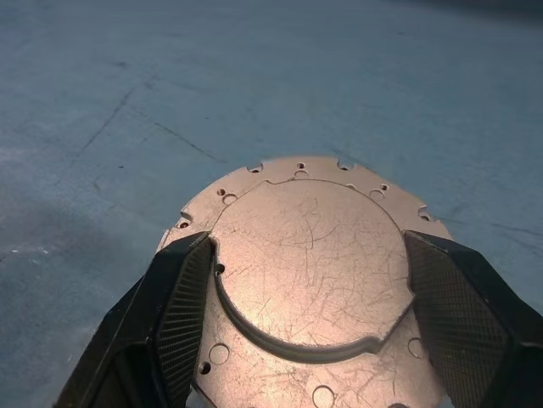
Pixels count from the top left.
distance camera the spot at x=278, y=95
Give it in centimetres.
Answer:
23 centimeters.
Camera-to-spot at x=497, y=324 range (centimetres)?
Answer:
6 centimeters.
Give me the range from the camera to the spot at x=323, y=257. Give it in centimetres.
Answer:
9 centimeters.
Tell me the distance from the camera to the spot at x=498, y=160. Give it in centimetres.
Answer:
19 centimeters.
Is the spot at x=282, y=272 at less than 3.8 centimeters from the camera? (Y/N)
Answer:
N.
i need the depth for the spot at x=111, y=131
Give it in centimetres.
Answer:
20 centimeters.
